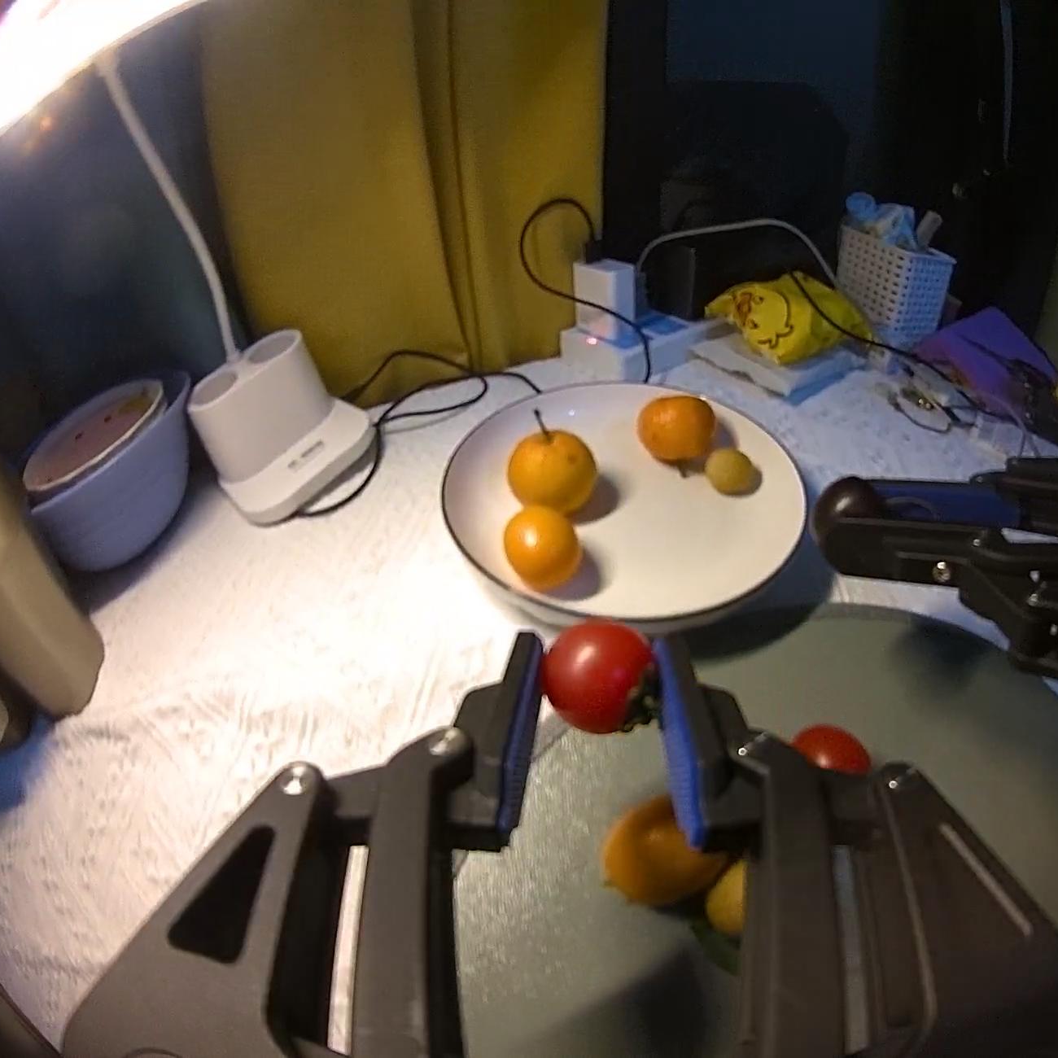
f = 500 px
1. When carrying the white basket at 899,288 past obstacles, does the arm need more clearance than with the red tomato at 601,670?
yes
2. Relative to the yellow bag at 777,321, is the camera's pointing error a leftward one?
yes
